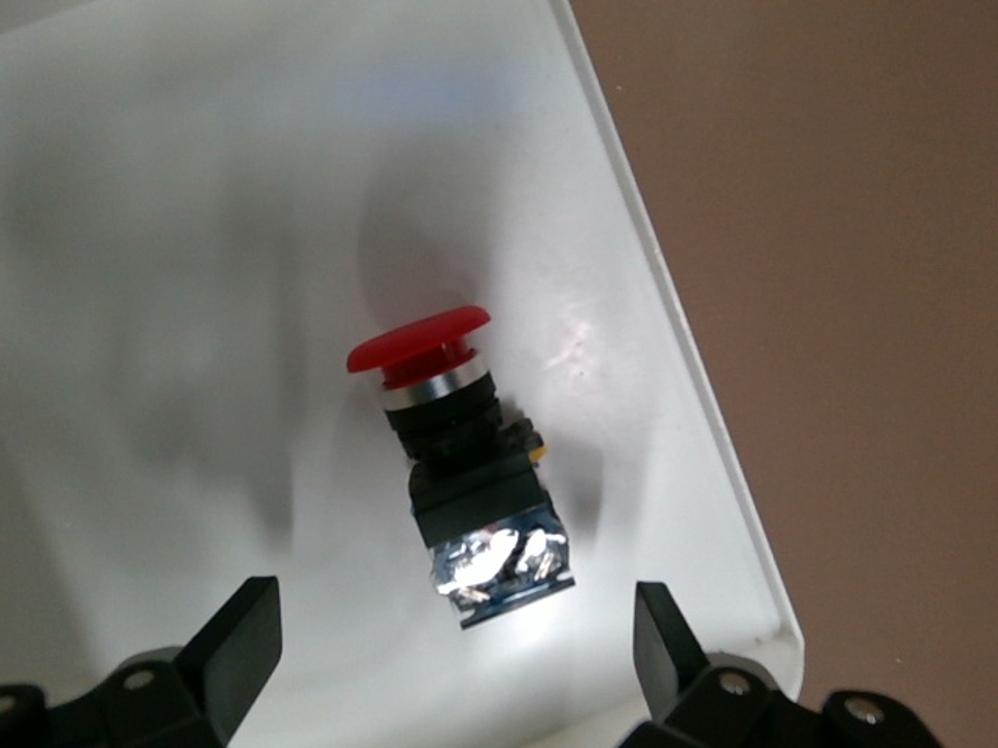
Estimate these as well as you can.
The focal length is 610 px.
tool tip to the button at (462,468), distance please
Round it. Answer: The straight-line distance between the gripper tips and the button at (462,468) is 0.04 metres.
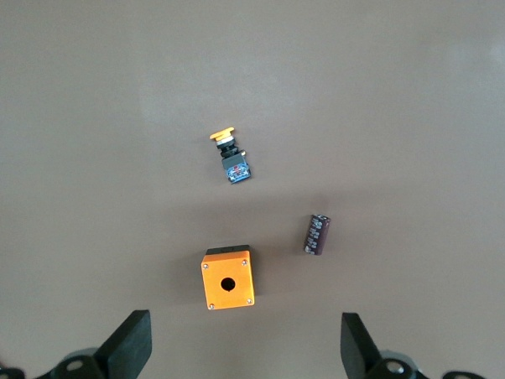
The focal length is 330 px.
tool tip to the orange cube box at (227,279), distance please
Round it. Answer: The straight-line distance between the gripper tips and the orange cube box at (227,279) is 0.34 metres.
